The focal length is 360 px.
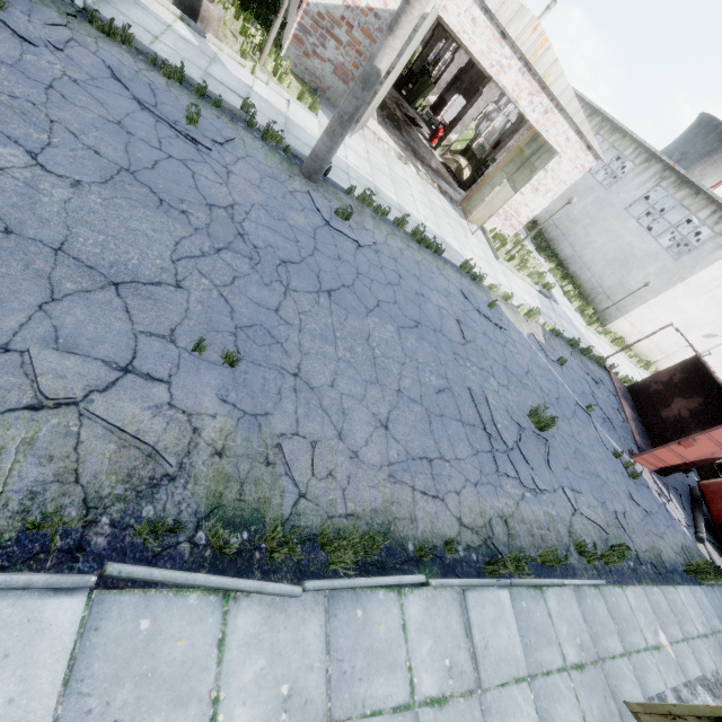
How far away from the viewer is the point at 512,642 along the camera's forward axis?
470 cm

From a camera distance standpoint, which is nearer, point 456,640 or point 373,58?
point 456,640

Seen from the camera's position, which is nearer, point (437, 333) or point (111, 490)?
point (111, 490)

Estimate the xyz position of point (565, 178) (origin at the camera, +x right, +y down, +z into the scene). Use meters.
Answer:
(9.11, -8.11, 16.06)

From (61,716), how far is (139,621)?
1.85 feet

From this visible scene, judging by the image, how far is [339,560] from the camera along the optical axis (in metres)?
3.72

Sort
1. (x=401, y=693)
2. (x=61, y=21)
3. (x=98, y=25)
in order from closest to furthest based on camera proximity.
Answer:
(x=401, y=693)
(x=61, y=21)
(x=98, y=25)

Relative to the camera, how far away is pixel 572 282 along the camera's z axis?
23.6 metres

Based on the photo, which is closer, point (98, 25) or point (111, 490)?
point (111, 490)

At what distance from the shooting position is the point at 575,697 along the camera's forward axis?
4906mm

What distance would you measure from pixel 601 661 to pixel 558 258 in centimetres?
2404

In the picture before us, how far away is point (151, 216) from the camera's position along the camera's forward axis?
4898 millimetres

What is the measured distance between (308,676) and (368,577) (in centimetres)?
107

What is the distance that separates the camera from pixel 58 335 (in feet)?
11.1

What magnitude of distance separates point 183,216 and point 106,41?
429 cm

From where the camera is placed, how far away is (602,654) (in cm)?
574

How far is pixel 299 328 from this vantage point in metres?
5.50

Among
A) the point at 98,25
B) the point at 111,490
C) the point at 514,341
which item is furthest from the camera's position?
the point at 514,341

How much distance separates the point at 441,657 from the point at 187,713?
8.83ft

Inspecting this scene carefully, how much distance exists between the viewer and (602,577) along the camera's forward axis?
7.00m

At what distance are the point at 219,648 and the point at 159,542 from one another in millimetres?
965

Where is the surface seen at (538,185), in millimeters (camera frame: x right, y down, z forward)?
(7975, -7874, 16203)

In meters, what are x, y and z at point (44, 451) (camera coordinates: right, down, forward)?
(-2.52, 0.72, 2.88)
